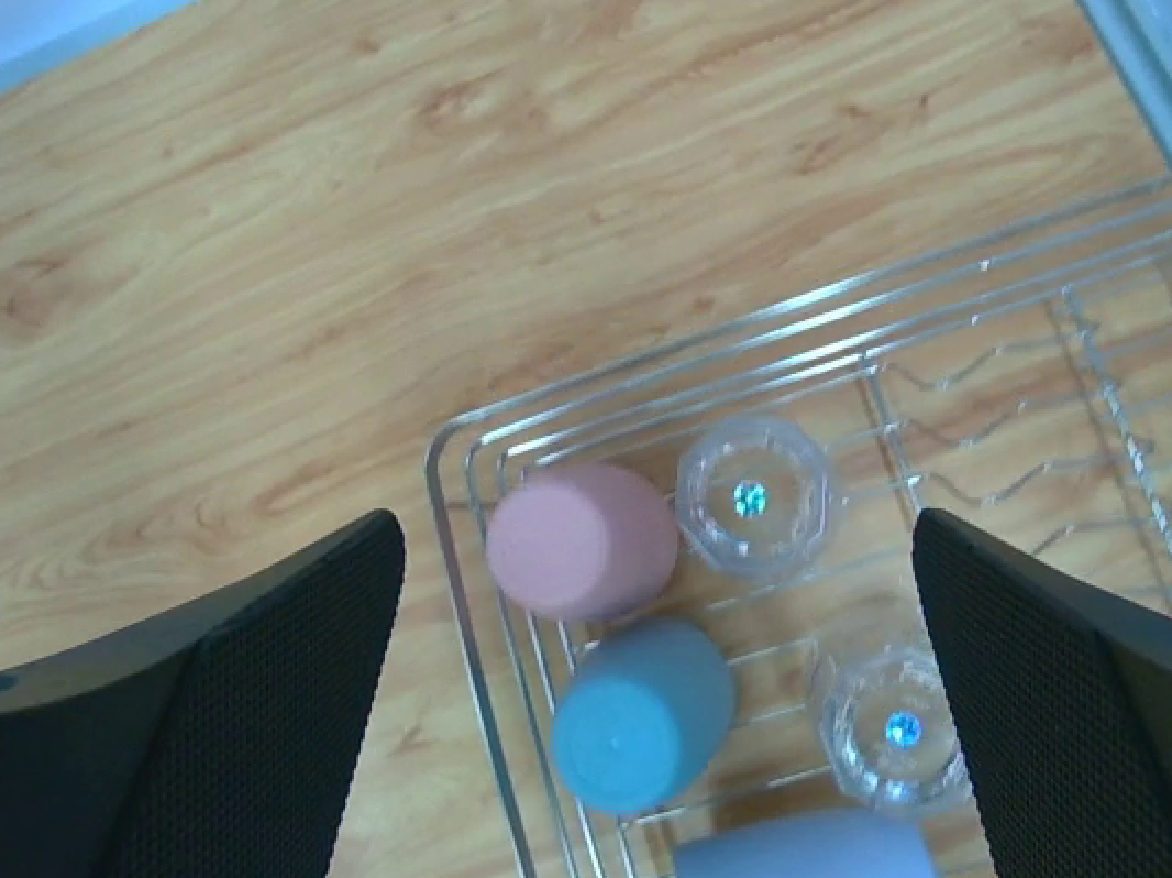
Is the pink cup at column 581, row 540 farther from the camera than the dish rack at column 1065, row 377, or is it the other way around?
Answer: the dish rack
